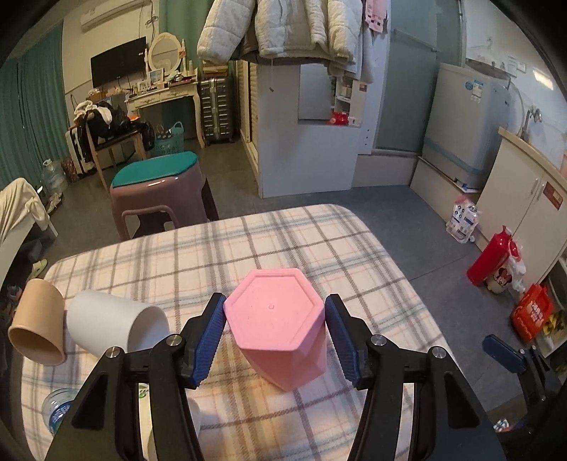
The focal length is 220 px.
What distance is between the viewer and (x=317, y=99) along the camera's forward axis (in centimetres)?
113.3

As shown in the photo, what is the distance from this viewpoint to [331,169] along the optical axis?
1.261m

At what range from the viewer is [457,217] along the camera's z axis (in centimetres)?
103.8

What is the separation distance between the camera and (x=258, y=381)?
0.561ft

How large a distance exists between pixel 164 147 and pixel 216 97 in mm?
733

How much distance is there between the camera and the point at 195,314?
0.721ft

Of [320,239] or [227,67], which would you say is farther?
[227,67]

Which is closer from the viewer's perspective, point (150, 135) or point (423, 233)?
point (423, 233)

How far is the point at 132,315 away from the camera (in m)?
0.141

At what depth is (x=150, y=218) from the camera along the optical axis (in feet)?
2.147

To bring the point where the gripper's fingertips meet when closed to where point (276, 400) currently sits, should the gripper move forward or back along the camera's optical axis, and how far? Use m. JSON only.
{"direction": "forward", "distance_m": 0.028}

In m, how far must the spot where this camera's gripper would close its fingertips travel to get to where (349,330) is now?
0.059

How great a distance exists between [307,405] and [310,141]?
3.929 ft

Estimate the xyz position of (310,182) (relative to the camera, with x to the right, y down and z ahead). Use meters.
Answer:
(0.218, -0.373, 1.311)

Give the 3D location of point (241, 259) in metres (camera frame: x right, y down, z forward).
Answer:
(-0.043, 0.021, 0.278)

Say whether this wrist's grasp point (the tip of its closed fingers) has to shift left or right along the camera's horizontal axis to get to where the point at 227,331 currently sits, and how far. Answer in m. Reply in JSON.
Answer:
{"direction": "left", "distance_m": 0.049}

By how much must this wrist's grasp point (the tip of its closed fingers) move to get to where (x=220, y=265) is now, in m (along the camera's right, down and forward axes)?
(-0.070, -0.006, 0.140)

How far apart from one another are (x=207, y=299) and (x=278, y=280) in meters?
0.147

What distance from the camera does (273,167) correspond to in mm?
1183

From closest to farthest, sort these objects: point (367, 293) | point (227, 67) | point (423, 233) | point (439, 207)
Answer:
point (367, 293) < point (423, 233) < point (439, 207) < point (227, 67)

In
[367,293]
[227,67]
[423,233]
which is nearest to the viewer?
[367,293]

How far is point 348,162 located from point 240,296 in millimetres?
1340

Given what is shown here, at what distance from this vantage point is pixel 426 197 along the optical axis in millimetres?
1345

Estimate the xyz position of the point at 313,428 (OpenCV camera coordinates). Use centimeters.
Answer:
(3.3, 16.2, 13.7)

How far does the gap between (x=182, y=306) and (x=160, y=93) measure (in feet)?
7.256

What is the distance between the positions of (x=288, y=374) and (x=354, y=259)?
198mm

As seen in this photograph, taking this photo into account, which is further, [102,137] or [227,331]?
[102,137]
